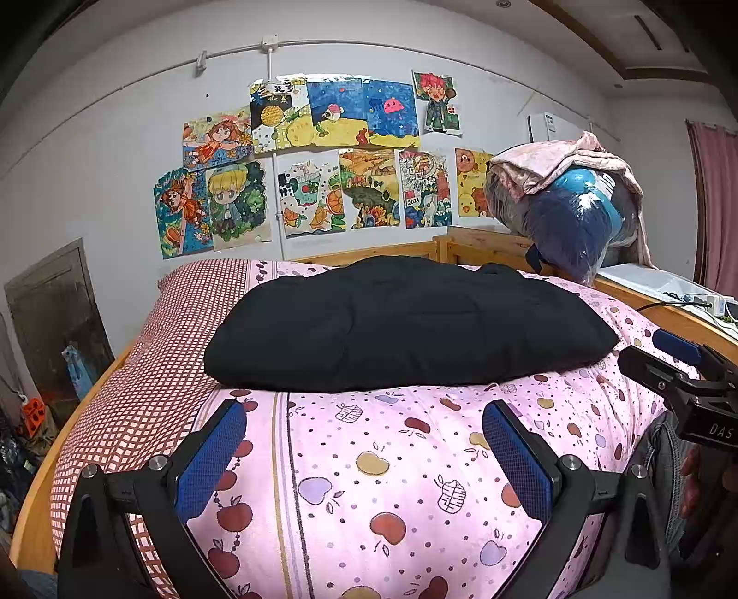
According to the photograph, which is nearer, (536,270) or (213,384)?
(213,384)

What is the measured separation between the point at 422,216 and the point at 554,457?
4.326ft

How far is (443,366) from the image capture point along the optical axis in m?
0.247

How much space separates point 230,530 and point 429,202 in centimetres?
137.1

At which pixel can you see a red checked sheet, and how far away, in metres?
(162, 350), 0.321 metres

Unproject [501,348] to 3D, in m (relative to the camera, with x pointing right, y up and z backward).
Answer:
(0.137, -0.028, -0.255)

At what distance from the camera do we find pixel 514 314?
0.270 metres

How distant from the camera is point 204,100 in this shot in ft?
2.567

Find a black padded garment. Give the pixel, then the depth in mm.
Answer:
(406, 322), 247 mm

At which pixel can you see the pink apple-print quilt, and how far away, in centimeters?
(369,470), 14.8 centimeters

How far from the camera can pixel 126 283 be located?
947 millimetres

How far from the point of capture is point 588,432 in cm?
19.1

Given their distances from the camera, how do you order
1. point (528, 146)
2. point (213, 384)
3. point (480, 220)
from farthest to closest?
point (480, 220)
point (528, 146)
point (213, 384)

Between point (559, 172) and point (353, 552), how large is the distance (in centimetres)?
85.4

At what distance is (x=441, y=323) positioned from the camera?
0.822 feet

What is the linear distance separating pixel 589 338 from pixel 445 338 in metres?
0.233

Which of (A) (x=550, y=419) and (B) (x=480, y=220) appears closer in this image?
(A) (x=550, y=419)

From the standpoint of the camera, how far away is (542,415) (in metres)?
0.211

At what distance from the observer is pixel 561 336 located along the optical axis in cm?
27.6

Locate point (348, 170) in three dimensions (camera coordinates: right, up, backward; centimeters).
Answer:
(-6.4, 63.8, -108.8)
